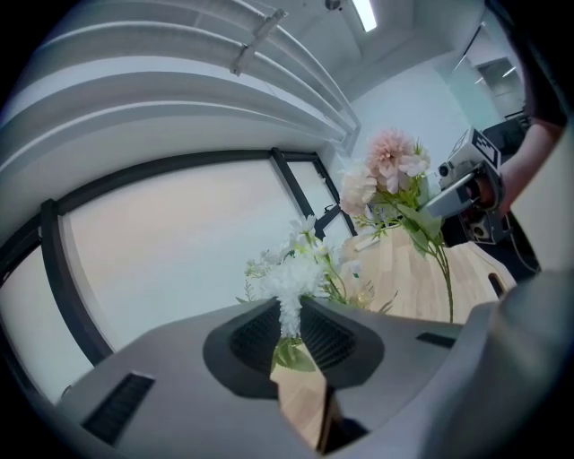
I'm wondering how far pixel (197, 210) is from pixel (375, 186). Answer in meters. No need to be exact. That's roughly 0.84 m.
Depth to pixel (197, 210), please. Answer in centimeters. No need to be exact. Its depth is about 70 cm.
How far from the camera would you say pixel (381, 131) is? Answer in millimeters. 113 mm from the camera.
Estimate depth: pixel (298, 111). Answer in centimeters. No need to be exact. 106 cm.
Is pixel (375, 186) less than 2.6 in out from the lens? nope
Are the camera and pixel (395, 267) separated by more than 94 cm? nope
